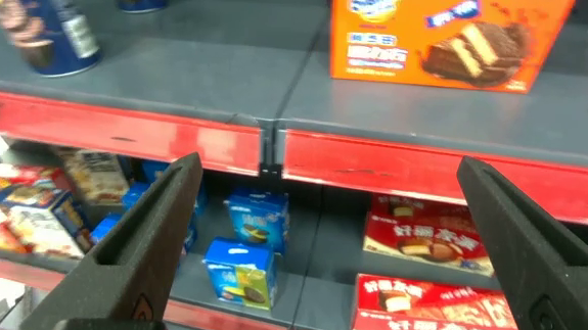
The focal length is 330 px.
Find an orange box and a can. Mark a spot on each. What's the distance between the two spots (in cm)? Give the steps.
Orange box: at (454, 39), depth ≈ 28.9 cm
Can: at (40, 18), depth ≈ 29.4 cm
Offset across the image ≈ 36.6 cm
Depth offset = 29.4 − 28.9 = 0.5 cm
Straight-line distance = √(offset across the image² + depth offset²) = √(36.6² + 0.5²) = 36.6 cm
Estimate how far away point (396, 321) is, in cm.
48.5
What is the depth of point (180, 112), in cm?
28.9
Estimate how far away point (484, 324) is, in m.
0.460
